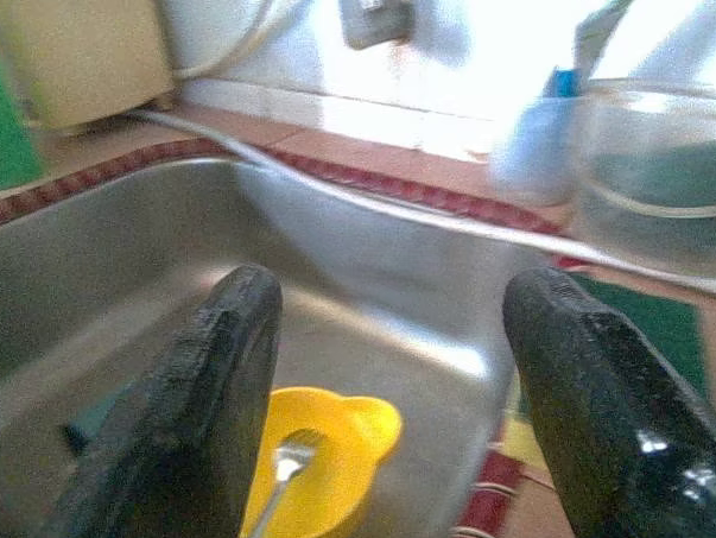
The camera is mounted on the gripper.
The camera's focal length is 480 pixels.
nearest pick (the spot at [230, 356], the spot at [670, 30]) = spot at [230, 356]
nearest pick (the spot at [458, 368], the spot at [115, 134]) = spot at [458, 368]
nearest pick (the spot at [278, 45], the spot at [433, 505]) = spot at [433, 505]
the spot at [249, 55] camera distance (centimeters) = 49
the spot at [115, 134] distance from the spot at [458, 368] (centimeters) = 41
